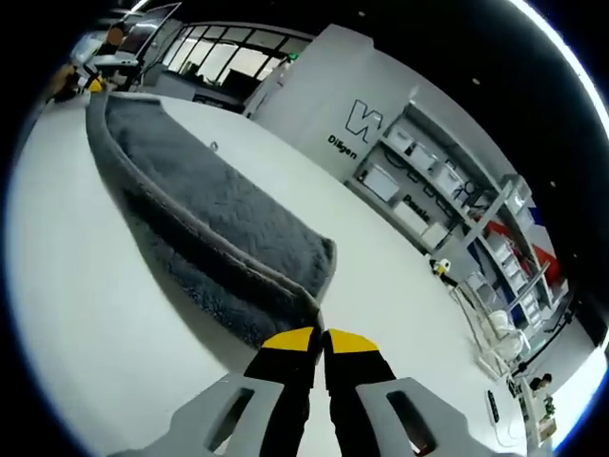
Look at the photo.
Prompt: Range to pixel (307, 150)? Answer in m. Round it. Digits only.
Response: 2.6

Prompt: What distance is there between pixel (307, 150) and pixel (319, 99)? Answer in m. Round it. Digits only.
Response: 0.8

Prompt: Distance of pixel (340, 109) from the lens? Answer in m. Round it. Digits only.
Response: 2.3

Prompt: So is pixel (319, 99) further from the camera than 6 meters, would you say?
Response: No

